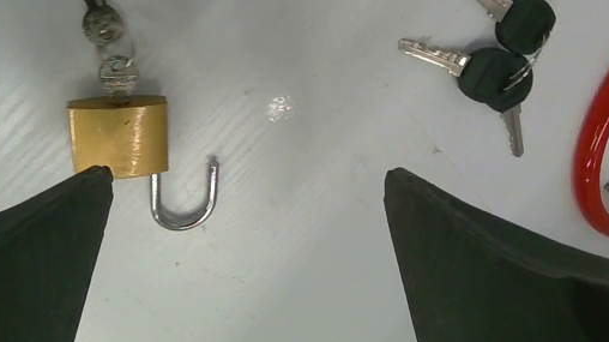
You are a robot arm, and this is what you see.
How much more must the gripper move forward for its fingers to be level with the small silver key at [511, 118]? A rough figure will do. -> 77 mm along the approach axis.
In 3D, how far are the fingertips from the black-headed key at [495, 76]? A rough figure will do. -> It measures 141 mm.
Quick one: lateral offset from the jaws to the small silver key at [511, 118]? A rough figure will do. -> I'd say 138 mm to the right.
